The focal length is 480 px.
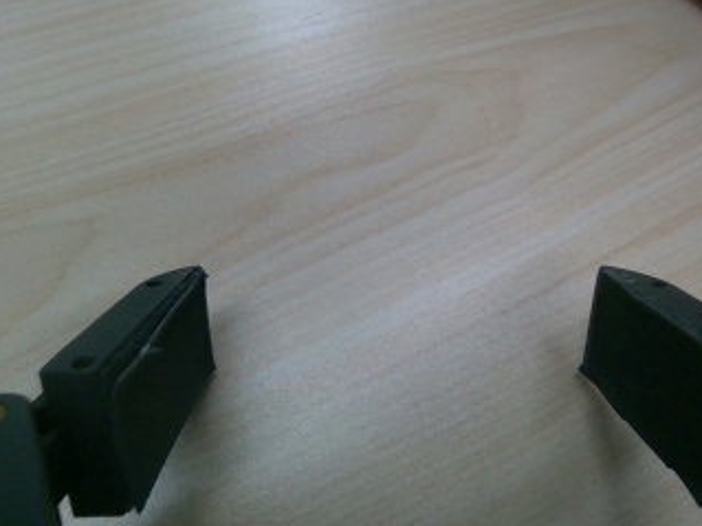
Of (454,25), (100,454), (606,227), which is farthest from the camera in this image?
(454,25)

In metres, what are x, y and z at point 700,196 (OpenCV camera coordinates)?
(0.097, -0.018, 0.131)

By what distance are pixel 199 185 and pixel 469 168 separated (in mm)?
74

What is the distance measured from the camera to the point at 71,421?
2.38 inches

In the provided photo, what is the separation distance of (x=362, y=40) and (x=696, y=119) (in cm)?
10.6

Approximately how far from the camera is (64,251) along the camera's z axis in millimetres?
116

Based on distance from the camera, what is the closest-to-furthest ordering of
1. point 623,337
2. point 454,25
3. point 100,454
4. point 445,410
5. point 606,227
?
point 100,454, point 623,337, point 445,410, point 606,227, point 454,25

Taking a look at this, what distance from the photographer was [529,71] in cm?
15.0

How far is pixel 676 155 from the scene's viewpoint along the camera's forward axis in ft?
0.451

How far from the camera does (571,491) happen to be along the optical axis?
9.6 cm

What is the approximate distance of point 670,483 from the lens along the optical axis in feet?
0.319

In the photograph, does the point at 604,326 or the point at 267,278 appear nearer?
the point at 604,326

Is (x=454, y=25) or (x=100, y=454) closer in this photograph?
(x=100, y=454)

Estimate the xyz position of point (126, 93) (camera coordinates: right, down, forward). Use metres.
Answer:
(-0.066, -0.050, 0.139)

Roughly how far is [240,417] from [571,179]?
106 mm

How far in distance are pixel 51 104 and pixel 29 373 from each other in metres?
0.078

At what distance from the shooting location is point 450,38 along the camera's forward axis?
0.155m

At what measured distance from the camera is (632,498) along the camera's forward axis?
0.313 ft

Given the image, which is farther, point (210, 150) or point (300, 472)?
point (210, 150)

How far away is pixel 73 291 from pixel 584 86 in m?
0.155

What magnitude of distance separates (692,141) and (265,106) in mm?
126

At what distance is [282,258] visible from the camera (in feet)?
0.388

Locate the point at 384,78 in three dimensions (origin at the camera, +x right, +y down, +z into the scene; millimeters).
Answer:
(10, -57, 146)
